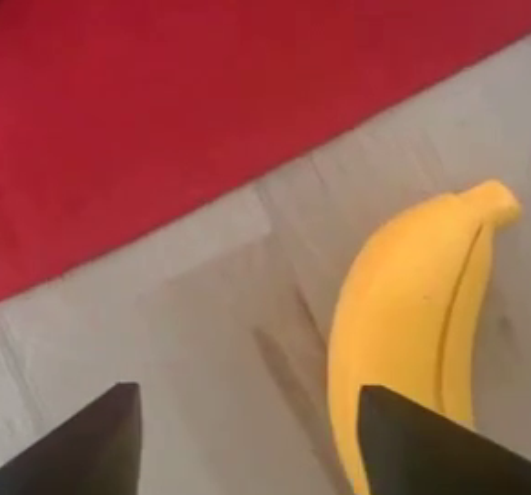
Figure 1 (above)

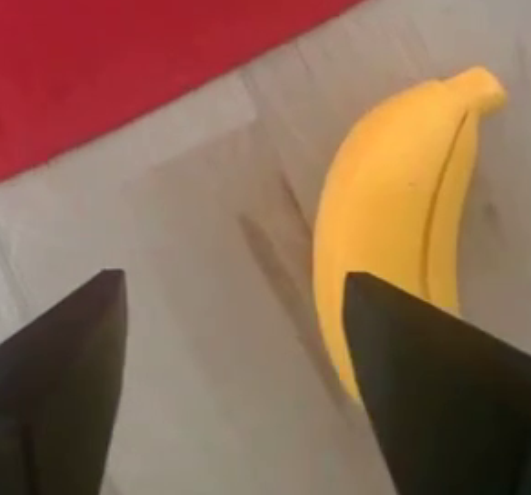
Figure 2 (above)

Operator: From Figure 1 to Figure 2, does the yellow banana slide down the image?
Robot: no
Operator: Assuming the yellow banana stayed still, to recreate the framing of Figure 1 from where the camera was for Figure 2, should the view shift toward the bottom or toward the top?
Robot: toward the top
